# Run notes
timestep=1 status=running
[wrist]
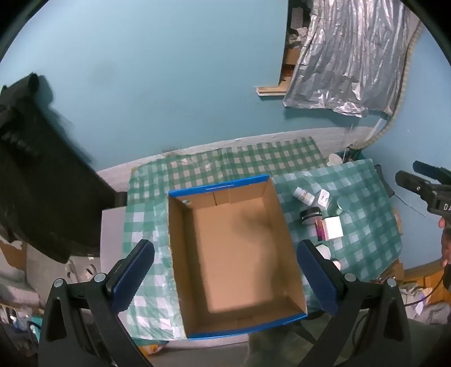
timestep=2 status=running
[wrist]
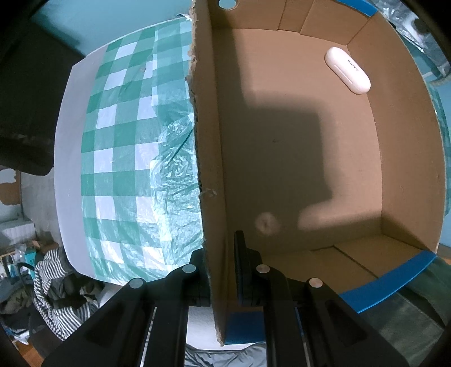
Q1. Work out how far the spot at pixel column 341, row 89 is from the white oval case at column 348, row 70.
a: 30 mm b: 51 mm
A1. a

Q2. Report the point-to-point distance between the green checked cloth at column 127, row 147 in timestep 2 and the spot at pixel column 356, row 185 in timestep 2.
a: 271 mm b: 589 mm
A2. a

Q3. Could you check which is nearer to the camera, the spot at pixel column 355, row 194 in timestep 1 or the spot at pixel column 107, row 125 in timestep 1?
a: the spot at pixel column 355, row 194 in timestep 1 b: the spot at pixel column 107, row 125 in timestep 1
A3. a

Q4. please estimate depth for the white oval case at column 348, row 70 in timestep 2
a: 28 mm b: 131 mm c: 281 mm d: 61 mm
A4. b

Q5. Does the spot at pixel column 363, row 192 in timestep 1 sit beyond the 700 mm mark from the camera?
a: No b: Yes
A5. a

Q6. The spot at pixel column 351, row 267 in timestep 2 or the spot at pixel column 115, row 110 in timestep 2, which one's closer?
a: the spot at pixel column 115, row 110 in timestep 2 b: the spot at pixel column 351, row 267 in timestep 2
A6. b

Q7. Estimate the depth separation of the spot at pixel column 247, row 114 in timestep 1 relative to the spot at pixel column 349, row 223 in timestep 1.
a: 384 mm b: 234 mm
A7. a

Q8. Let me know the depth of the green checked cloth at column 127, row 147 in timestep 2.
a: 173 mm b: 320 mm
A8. a

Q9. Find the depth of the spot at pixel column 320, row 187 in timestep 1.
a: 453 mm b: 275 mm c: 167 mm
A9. a

